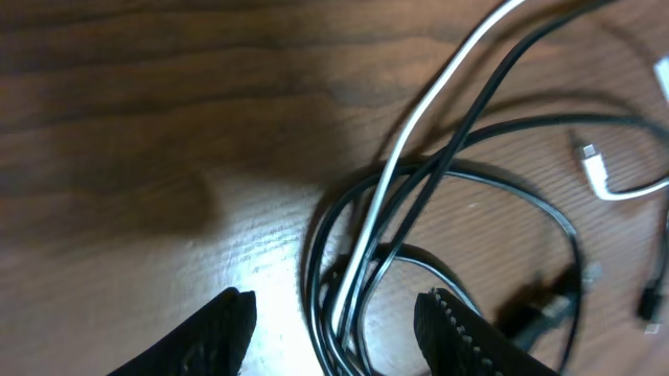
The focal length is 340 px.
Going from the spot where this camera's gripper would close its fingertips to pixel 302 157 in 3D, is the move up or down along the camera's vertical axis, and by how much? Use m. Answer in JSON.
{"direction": "up", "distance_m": 0.045}

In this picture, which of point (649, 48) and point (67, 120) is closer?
point (67, 120)

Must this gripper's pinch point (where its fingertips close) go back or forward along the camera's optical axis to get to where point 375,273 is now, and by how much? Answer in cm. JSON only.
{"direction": "forward", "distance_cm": 4.1}

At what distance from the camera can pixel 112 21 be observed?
95 millimetres

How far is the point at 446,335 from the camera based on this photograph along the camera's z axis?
0.08 m

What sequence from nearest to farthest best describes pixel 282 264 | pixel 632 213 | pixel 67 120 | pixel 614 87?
pixel 67 120
pixel 282 264
pixel 614 87
pixel 632 213

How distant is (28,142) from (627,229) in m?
0.27

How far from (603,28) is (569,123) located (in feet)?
0.14

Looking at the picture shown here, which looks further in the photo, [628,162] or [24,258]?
[628,162]

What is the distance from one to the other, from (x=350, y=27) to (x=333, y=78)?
1.8 cm

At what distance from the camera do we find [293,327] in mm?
136

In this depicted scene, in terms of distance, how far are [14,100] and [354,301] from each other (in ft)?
0.41

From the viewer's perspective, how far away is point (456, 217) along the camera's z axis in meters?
0.15

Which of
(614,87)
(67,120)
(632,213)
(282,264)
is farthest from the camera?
(632,213)

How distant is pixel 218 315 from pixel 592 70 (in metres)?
0.18

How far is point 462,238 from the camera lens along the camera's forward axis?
151mm

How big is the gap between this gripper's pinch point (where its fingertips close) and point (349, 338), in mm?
54

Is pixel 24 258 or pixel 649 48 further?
pixel 649 48

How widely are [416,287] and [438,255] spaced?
0.057 ft

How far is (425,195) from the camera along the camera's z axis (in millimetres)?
135

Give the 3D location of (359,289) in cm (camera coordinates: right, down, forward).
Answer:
(0.9, 4.0, 13.5)

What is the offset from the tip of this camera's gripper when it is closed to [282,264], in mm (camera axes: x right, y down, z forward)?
(-19, -5, 33)

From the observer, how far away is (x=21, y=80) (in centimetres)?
9.2

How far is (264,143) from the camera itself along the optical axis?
0.12m

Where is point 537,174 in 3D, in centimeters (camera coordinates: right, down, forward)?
(9.3, -0.6, 15.6)

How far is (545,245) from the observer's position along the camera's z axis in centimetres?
16.8

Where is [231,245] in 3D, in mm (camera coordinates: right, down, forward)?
(-37, 20, 121)
